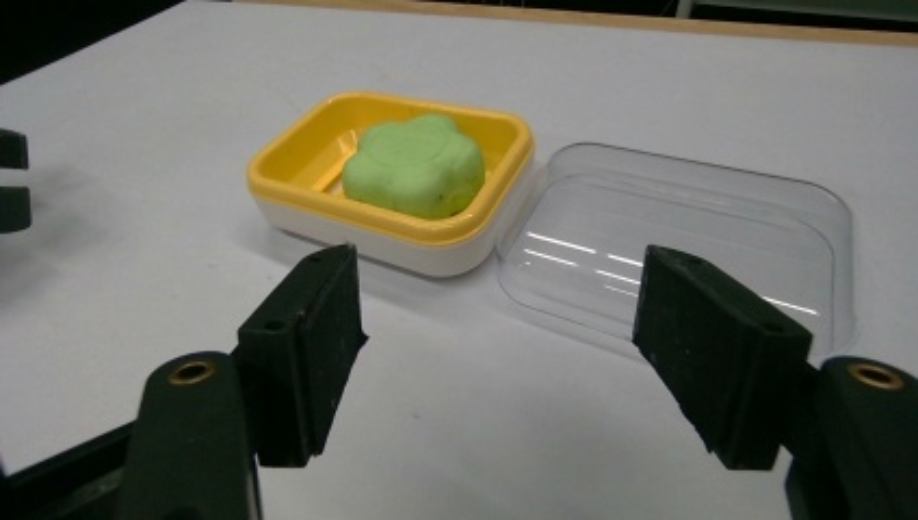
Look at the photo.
Planning a pinch grasp: is the green soap at (412, 174) narrower than the 1.3 inches finger gap? True or false?
false
need width of the yellow soap dish at (438, 248)
The real-world width of the yellow soap dish at (438, 248) is close to 5.3 inches.
Tell me the distance between the camera and the green soap at (412, 174).
Measured from the camera, the green soap at (412, 174) is 7.8 inches away.
